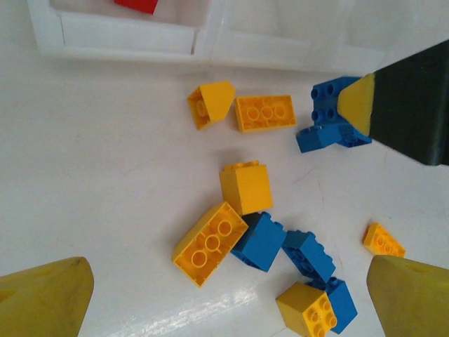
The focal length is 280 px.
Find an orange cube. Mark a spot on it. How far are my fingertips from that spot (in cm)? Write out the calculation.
Where the fingertips would meet: at (229, 270), depth ≈ 9.4 cm
Orange cube: at (245, 186), depth ≈ 23.1 cm
Forward = object depth − fingertip depth = 23.1 − 9.4 = 13.7 cm
Right of the fingertips ≈ 1.6 cm
Down from the fingertips ≈ -2.0 cm
Straight-line distance = √(forward² + right² + down²) = √(13.7² + 1.6² + (-2.0)²) = 13.9 cm
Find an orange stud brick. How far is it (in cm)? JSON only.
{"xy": [305, 309], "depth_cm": 23.7}
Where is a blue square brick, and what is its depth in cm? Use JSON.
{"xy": [261, 241], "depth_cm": 23.1}
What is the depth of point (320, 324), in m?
0.241
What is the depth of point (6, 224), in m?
0.180
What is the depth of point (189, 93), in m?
0.251
